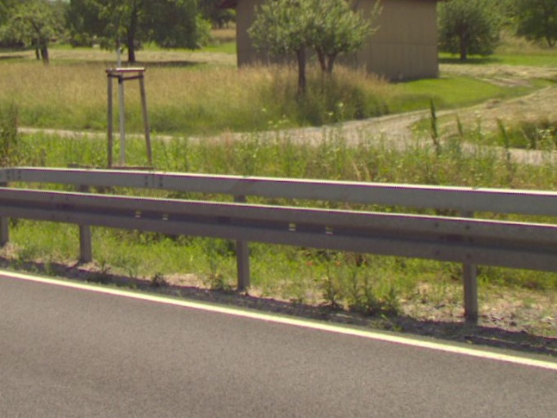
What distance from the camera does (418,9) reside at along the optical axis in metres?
48.2

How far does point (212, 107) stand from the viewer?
25375 mm

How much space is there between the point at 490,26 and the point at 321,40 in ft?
151

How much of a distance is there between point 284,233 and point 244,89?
1934cm

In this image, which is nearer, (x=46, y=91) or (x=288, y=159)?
(x=288, y=159)

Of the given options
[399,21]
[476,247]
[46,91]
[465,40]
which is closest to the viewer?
[476,247]

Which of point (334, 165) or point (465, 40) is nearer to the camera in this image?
point (334, 165)

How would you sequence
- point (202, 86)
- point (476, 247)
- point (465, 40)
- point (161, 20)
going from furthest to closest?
point (465, 40)
point (161, 20)
point (202, 86)
point (476, 247)

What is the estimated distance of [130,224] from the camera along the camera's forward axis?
8.01 m

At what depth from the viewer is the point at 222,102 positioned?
83.8 feet

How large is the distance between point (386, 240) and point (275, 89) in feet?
71.2

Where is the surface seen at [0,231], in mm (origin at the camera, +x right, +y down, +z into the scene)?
(-3511, 310, 10602)

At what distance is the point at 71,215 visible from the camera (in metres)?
8.35

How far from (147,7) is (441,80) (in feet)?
72.4

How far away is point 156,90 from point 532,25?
200 feet

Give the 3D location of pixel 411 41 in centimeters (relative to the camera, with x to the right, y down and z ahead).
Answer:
(709, -883, 4776)

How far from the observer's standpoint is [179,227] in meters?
7.66

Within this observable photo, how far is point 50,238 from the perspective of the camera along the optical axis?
34.2 feet

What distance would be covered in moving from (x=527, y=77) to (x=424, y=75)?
6.95 meters

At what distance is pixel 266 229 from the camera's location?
7.19 m

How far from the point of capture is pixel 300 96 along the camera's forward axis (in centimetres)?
2683

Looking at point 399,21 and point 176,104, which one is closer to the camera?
point 176,104

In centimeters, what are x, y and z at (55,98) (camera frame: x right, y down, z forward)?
(-740, -352, 2776)
